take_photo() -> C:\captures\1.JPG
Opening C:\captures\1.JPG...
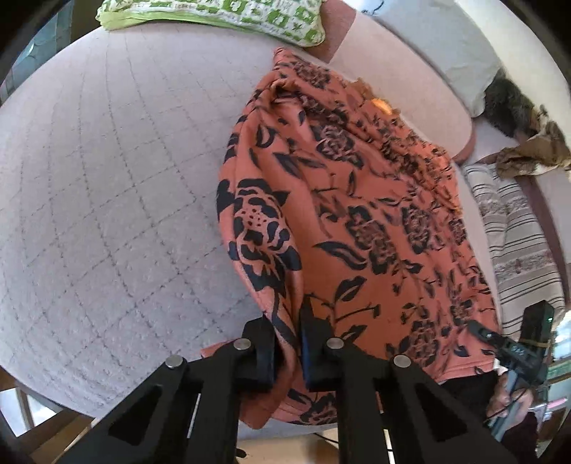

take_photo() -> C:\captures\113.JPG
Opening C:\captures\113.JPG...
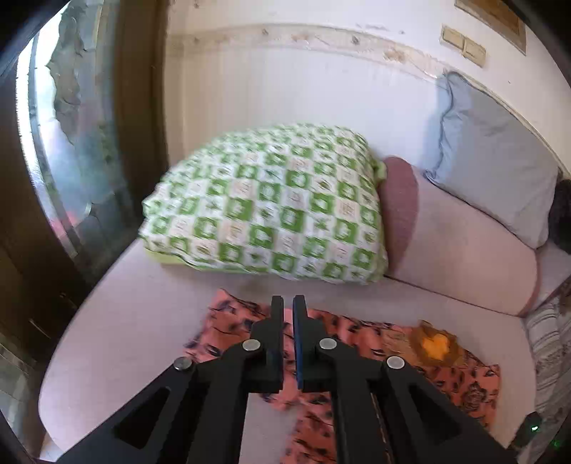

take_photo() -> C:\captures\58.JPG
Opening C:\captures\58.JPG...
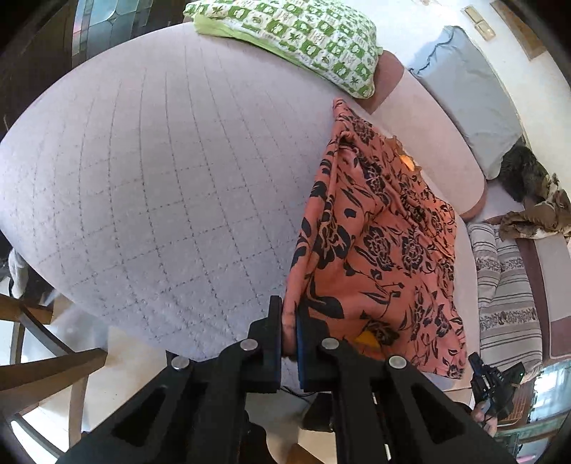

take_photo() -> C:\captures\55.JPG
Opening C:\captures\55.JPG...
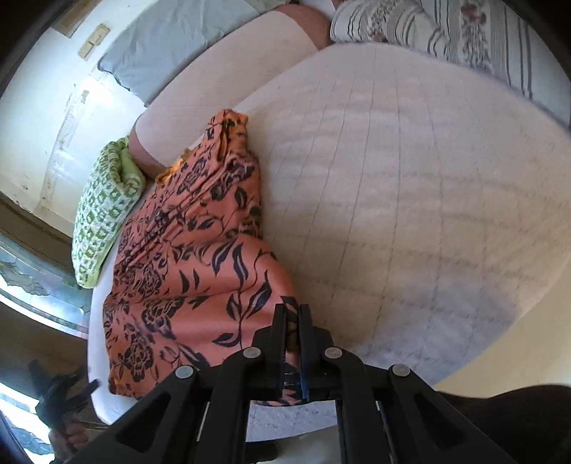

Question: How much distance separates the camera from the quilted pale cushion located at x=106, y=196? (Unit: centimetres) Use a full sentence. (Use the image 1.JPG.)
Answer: The camera sees the quilted pale cushion located at x=106, y=196 at a depth of 11.6 cm.

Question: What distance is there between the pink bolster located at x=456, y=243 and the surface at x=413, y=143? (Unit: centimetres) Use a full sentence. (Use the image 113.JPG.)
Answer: The pink bolster located at x=456, y=243 and the surface at x=413, y=143 sit about 35.3 cm from each other.

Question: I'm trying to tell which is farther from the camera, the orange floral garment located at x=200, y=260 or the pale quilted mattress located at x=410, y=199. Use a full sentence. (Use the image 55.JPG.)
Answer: Between the orange floral garment located at x=200, y=260 and the pale quilted mattress located at x=410, y=199, the greater distance from the camera belongs to the orange floral garment.

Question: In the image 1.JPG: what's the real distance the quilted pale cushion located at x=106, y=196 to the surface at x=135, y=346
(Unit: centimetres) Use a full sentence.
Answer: The surface at x=135, y=346 lies at a distance from the quilted pale cushion located at x=106, y=196 of about 10.4 cm.

